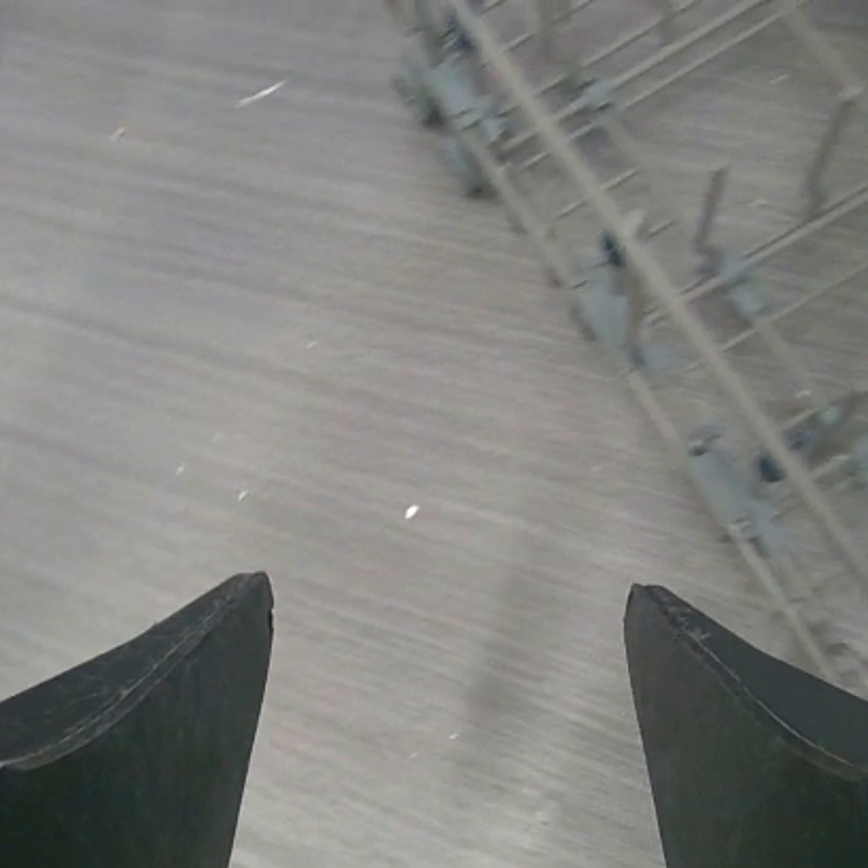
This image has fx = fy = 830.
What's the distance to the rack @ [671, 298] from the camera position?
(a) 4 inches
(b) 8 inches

b

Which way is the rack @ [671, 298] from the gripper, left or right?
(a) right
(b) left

a

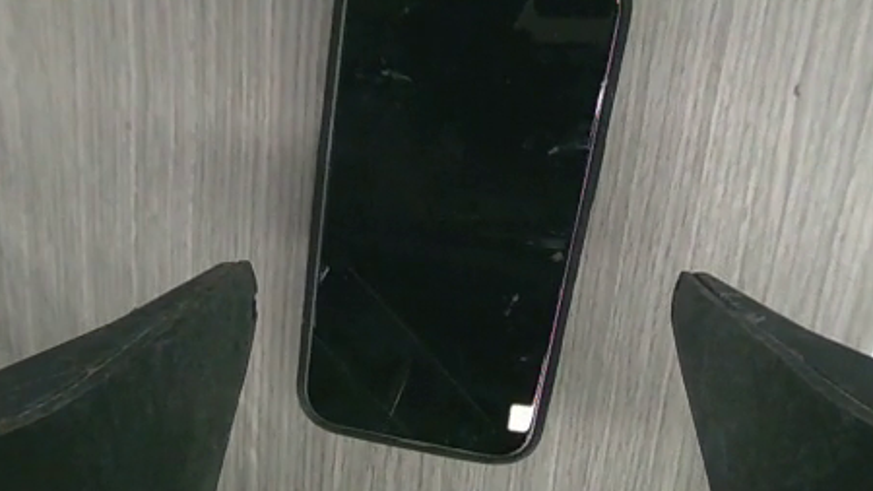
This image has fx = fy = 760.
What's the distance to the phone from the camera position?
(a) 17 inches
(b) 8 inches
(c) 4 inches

b

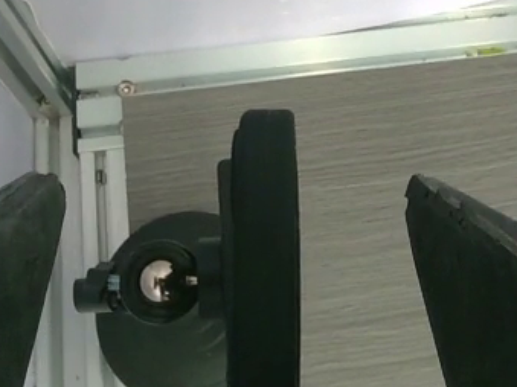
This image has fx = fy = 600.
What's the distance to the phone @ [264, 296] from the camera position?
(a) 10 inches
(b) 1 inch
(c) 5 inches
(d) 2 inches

c

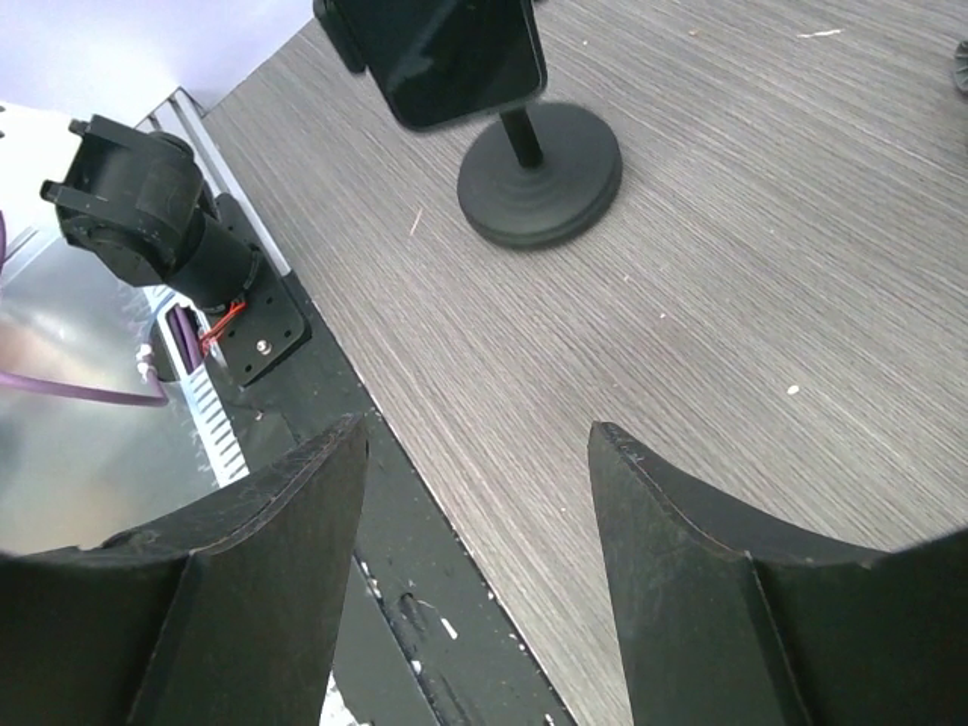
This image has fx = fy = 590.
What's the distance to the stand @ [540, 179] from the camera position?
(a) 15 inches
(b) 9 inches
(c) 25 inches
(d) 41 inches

a

